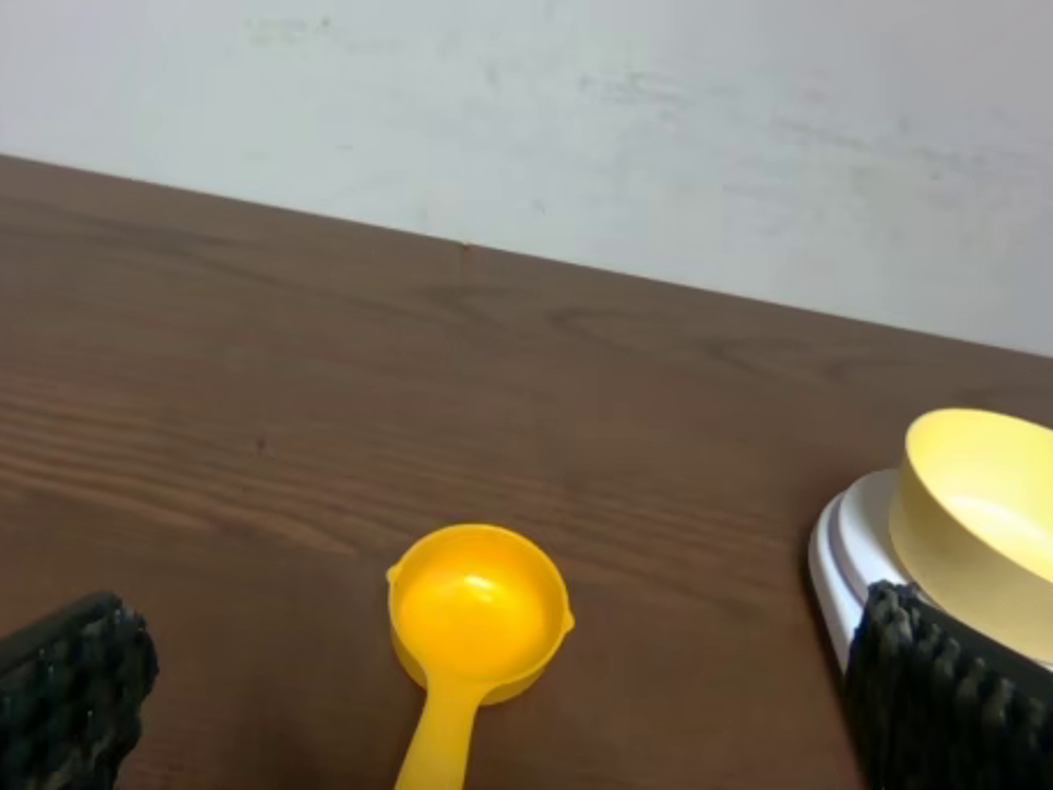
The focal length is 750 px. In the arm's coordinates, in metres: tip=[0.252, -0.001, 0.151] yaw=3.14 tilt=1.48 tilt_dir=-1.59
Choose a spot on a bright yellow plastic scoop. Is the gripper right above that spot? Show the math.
Bright yellow plastic scoop: at (479, 594)
Spot straight below the gripper: below the picture
Gap right in the picture ≈ 0.020 m
Gap up in the picture ≈ 0.143 m
Picture right, in the arm's axes = (cos(yaw), sin(yaw)) = (cos(3.14), sin(3.14)) = (-1.000, 0.002)
Picture up, in the arm's axes = (-sin(yaw), cos(yaw)) = (-0.002, -1.000)
Move = gap right × picture right + gap up × picture up = 0.020 × (-1.000, 0.002) + 0.143 × (-0.002, -1.000) = (-0.020, -0.143) m
Goal = tip + move = (0.252, -0.001) + (-0.020, -0.143) = (0.232, -0.144) m
Distance to move = √((-0.020)² + (-0.143)²) = 0.144 m
Lined up (within 0.02 m)? 0.144 ≥ 0.02, so no
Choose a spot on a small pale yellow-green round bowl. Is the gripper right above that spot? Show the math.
Small pale yellow-green round bowl: at (1047, 546)
Spot straight below the gripper: below the picture
Gap right in the picture ≈ 0.275 m
Gap up in the picture ≈ 0.185 m
Picture right, in the arm's axes = (cos(yaw), sin(yaw)) = (cos(3.14), sin(3.14)) = (-1.000, 0.002)
Picture up, in the arm's axes = (-sin(yaw), cos(yaw)) = (-0.002, -1.000)
Move = gap right × picture right + gap up × picture up = 0.275 × (-1.000, 0.002) + 0.185 × (-0.002, -1.000) = (-0.275, -0.184) m
Goal = tip + move = (0.252, -0.001) + (-0.275, -0.184) = (-0.023, -0.185) m
Distance to move = √((-0.275)² + (-0.184)²) = 0.331 m
Lined up (within 0.02 m)? 0.331 ≥ 0.02, so no
